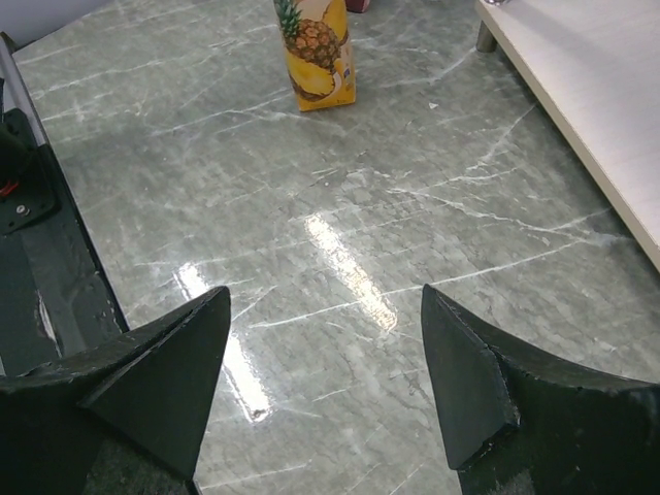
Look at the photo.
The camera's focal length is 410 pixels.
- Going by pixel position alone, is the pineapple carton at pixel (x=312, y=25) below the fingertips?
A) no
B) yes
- A
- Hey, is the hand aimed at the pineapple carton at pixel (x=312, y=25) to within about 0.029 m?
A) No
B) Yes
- A
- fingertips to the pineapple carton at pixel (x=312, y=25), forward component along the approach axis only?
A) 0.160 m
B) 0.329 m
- B
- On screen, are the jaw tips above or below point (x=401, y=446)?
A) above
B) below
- A
